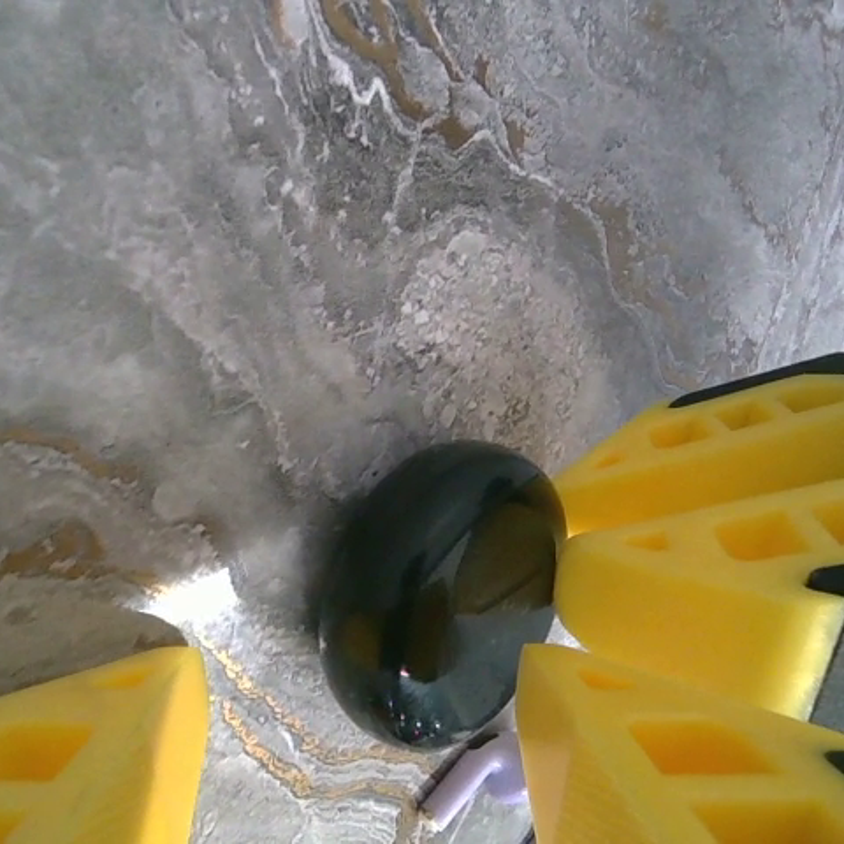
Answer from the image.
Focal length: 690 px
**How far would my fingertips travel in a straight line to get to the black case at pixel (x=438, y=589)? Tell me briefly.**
Measured from the fingertips, the black case is 0.017m away.

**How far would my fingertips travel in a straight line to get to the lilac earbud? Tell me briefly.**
Measured from the fingertips, the lilac earbud is 0.072m away.

